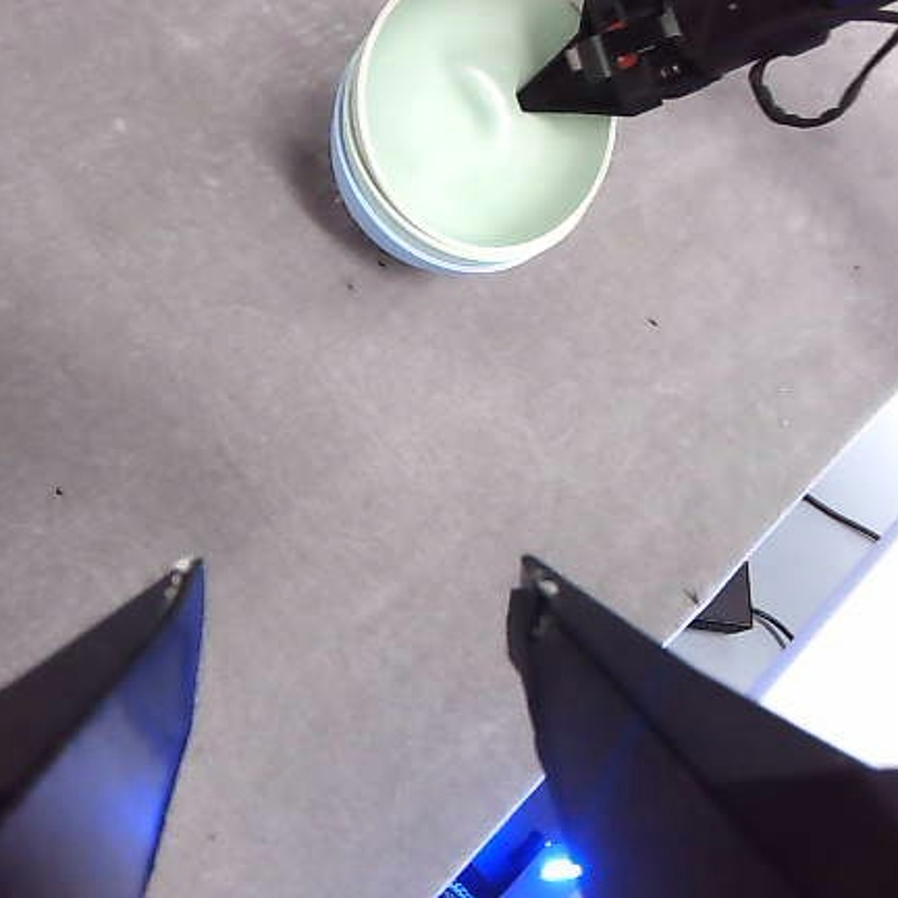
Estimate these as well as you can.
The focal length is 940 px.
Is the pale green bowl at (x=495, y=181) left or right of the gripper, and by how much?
Estimate: 7.5 centimeters right.

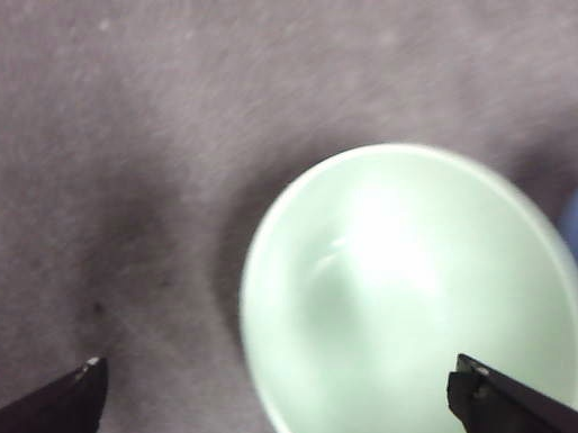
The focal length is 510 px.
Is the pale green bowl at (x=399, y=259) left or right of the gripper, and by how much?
Estimate: 5.7 centimeters right.

